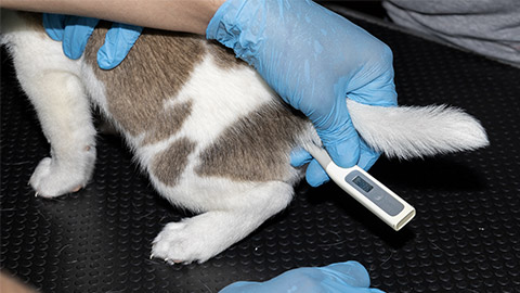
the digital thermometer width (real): 2.2 centimeters
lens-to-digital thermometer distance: 70.9 centimeters
